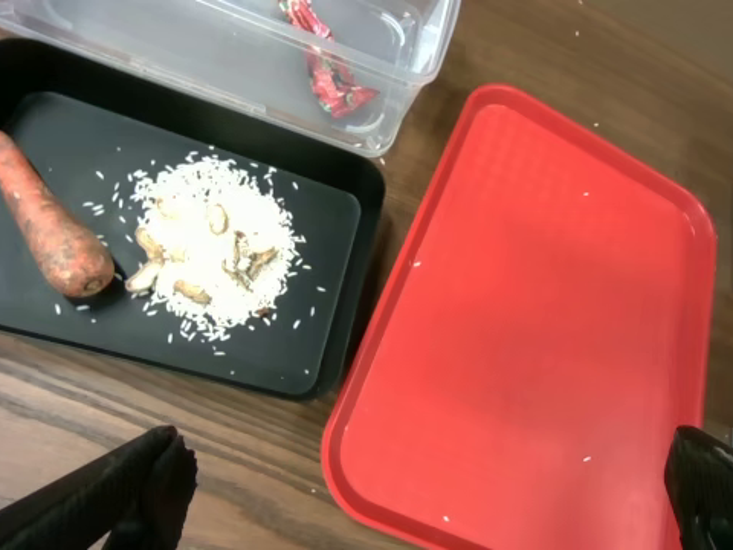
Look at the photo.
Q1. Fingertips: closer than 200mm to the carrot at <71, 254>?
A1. Nope

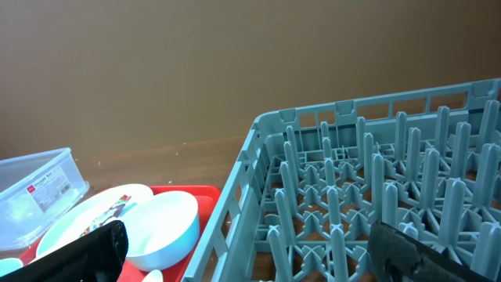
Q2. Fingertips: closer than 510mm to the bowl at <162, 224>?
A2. Yep

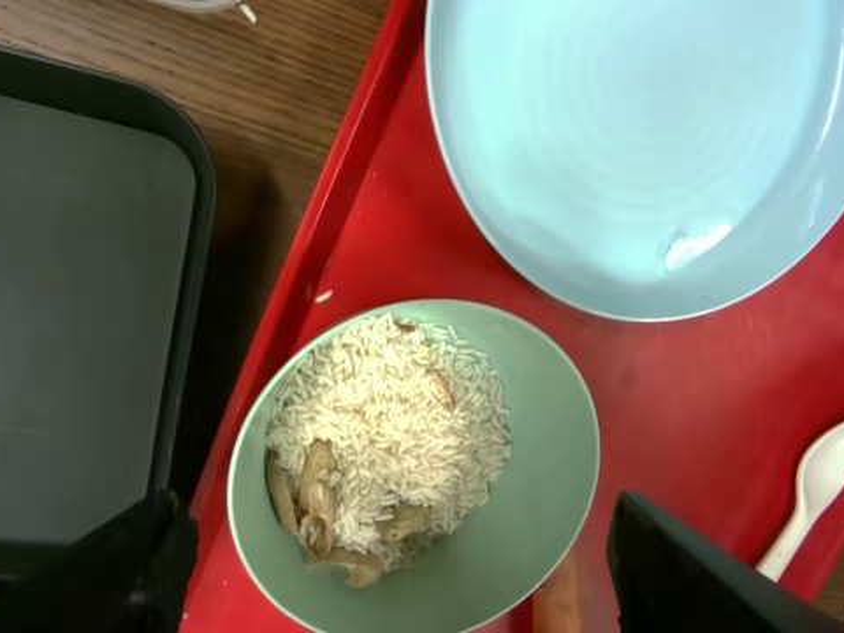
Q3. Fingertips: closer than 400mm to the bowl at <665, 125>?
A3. Yep

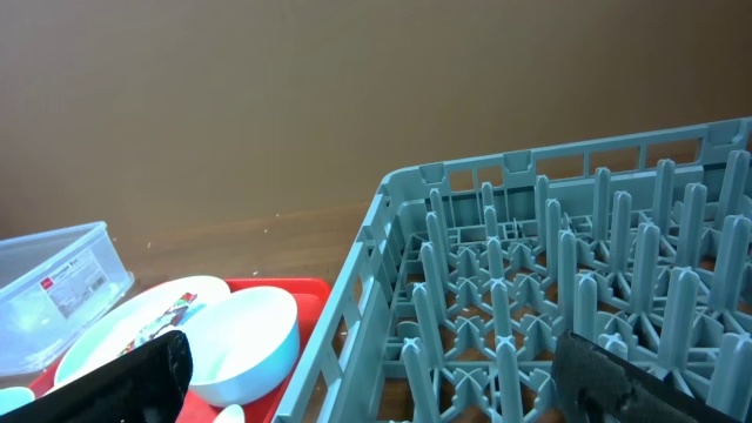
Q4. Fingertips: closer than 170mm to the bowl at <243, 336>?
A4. Nope

